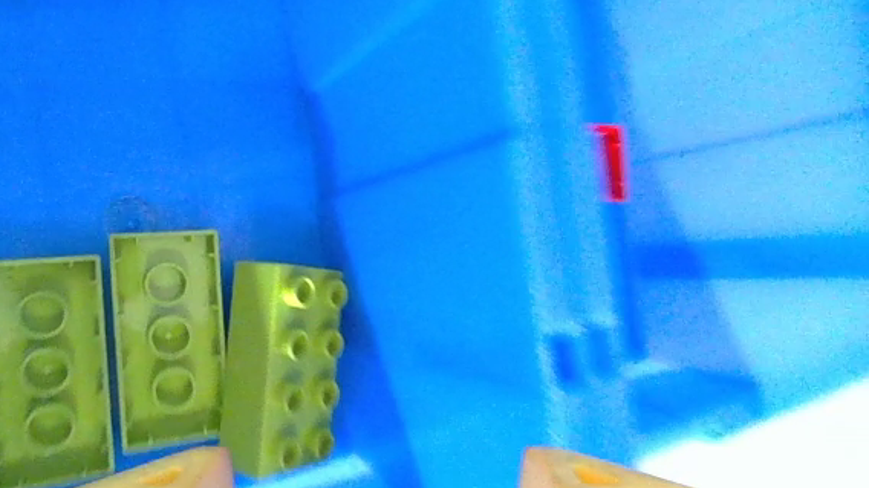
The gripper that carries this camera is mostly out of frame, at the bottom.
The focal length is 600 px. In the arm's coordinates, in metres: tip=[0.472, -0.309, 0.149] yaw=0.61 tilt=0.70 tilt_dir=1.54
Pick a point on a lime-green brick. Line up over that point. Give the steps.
Lime-green brick: at (170, 335)
Going straight down, the gripper lands at: (223, 397)
Gap right in the picture ≈ -0.015 m
Gap up in the picture ≈ 0.019 m
Picture right, in the arm's axes = (cos(yaw), sin(yaw)) = (cos(0.61), sin(0.61)) = (0.820, 0.573)
Picture up, in the arm's axes = (-sin(yaw), cos(yaw)) = (-0.573, 0.820)
Move = gap right · picture right + gap up · picture up = -0.015 · (0.820, 0.573) + 0.019 · (-0.573, 0.820) = (-0.023, 0.007) m
Target = tip + move = (0.472, -0.309) + (-0.023, 0.007) = (0.449, -0.302) m
Distance to move = √((-0.023)² + 0.007²) = 0.024 m
Lined up to begin with (within 0.02 m)? 0.024 ≥ 0.02, so no
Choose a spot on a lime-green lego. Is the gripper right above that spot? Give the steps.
Lime-green lego: at (45, 396)
Going straight down, the gripper lands at: (223, 397)
Gap right in the picture ≈ -0.049 m
Gap up in the picture ≈ 0.002 m
Picture right, in the arm's axes = (cos(yaw), sin(yaw)) = (cos(0.61), sin(0.61)) = (0.820, 0.573)
Picture up, in the arm's axes = (-sin(yaw), cos(yaw)) = (-0.573, 0.820)
Move = gap right · picture right + gap up · picture up = -0.049 · (0.820, 0.573) + 0.002 · (-0.573, 0.820) = (-0.041, -0.026) m
Target = tip + move = (0.472, -0.309) + (-0.041, -0.026) = (0.431, -0.335) m
Distance to move = √((-0.041)² + (-0.026)²) = 0.049 m
Lined up (within 0.02 m)? 0.049 ≥ 0.02, so no
